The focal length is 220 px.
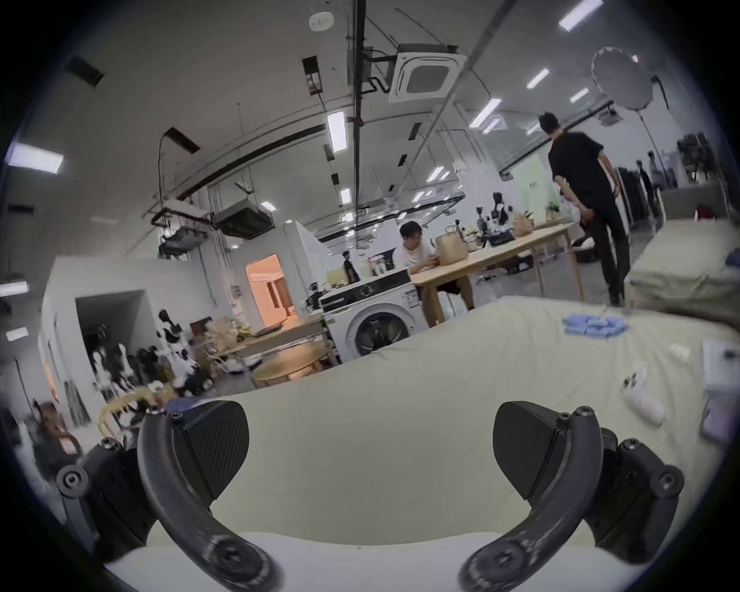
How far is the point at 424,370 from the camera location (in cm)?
60.0

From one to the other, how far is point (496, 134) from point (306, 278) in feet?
20.299

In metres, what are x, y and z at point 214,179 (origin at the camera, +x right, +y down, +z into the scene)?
(-2.869, -2.165, 3.001)

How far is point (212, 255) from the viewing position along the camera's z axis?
4.714m

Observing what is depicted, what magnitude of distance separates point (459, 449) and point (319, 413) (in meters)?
0.410

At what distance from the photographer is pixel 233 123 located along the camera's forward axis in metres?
2.367

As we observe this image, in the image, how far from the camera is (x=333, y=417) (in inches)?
20.62

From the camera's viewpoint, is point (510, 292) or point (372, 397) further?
point (510, 292)

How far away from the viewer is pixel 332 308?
1295mm

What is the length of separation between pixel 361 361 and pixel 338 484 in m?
0.588

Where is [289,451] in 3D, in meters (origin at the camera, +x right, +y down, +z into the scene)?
(-0.191, 0.367, 0.412)

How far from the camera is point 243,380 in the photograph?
10.390ft

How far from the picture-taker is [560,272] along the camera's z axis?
7.382 ft

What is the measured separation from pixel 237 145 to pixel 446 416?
15.309 ft

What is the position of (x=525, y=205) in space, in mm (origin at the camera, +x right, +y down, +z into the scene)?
(3421, -1989, 3754)

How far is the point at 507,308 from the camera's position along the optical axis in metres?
0.759

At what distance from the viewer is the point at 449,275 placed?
4.262 ft

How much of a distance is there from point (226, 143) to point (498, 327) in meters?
4.571

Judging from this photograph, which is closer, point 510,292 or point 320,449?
point 320,449

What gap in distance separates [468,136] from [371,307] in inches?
207.82

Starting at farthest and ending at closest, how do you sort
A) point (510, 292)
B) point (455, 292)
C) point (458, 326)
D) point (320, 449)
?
point (510, 292), point (455, 292), point (458, 326), point (320, 449)

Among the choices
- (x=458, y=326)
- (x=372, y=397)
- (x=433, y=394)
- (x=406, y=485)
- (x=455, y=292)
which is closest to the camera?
(x=406, y=485)

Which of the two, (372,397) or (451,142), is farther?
(451,142)
